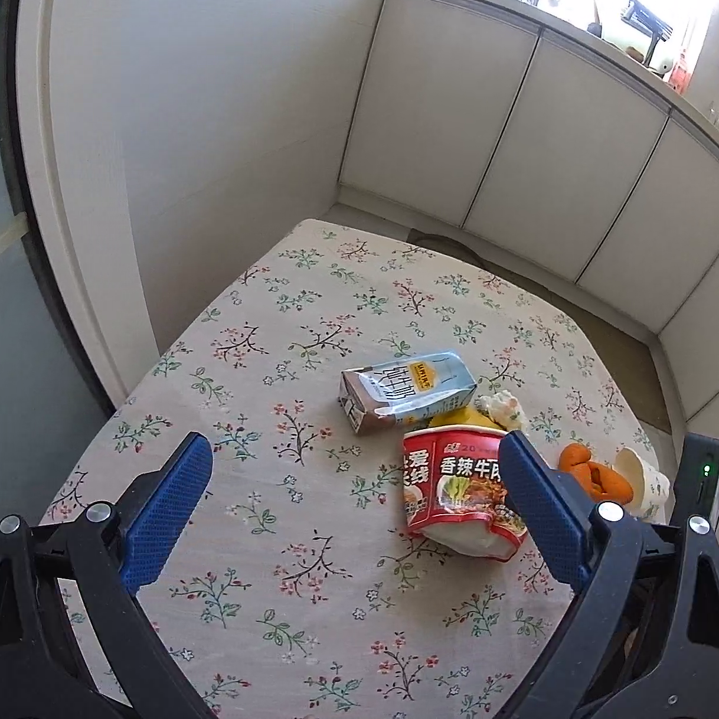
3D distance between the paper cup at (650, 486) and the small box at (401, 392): 30.9 cm
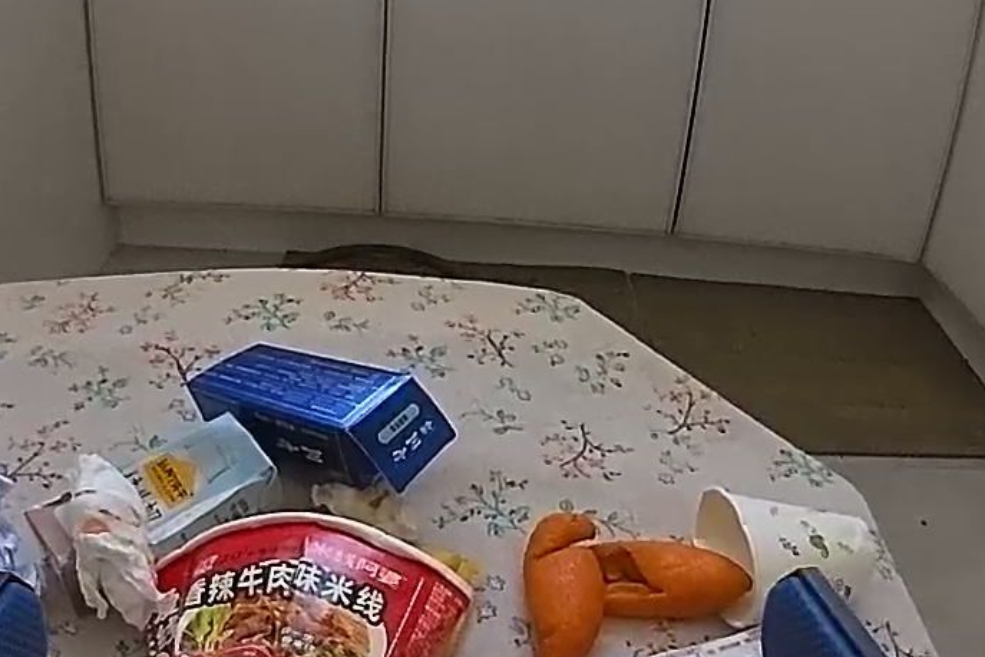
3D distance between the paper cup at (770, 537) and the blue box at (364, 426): 19.9 cm
